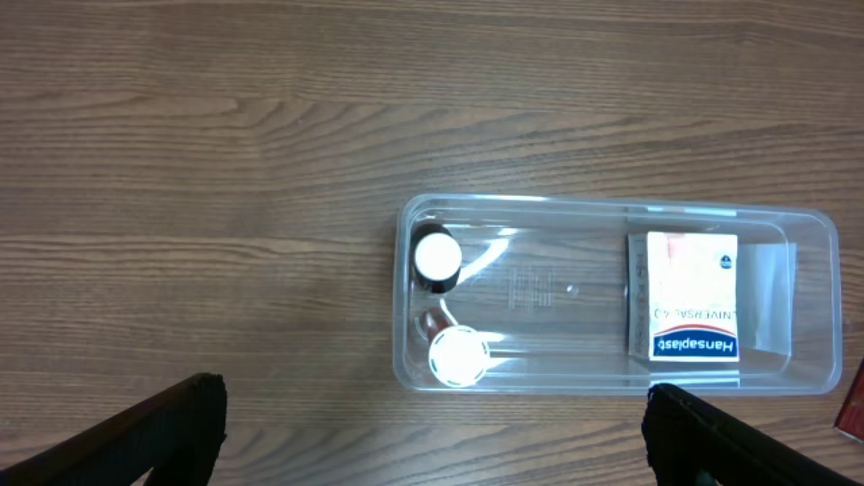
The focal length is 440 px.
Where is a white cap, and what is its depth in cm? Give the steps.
Location: (456, 348)
Edges: (429, 356), (489, 356)
Size in the image = 489 − 429 = 60 px
Actual size ≈ 3.3 cm
Distance = focal length × actual size ÷ size in the image = 440 × 3.3 ÷ 60 = 24.2 cm
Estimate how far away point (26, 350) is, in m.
0.351
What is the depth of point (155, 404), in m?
0.075
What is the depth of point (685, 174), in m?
0.416
